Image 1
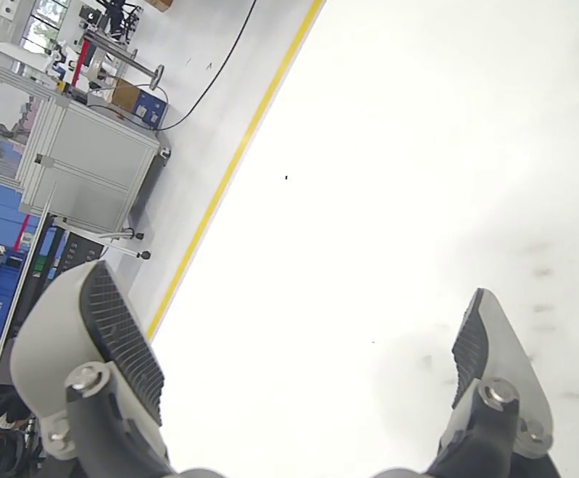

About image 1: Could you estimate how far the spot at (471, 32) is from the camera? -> The depth is 0.24 meters.
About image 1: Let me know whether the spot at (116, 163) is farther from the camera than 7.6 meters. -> no
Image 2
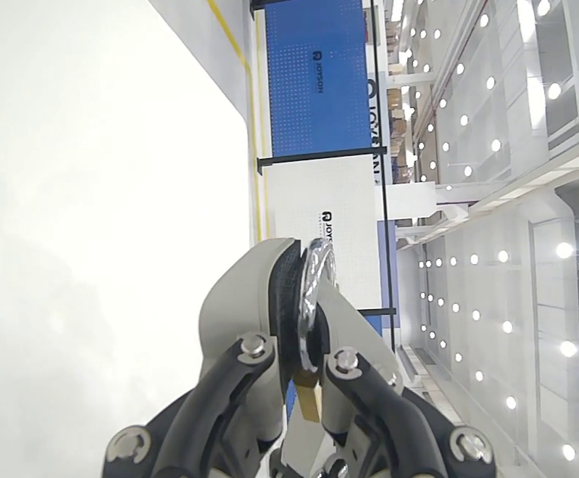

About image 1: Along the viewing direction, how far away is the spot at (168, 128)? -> It's 3.49 meters away.
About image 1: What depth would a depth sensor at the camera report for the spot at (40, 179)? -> Approximately 2.84 meters.
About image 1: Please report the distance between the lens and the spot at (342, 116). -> Looks like 0.32 meters.
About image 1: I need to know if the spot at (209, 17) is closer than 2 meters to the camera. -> no
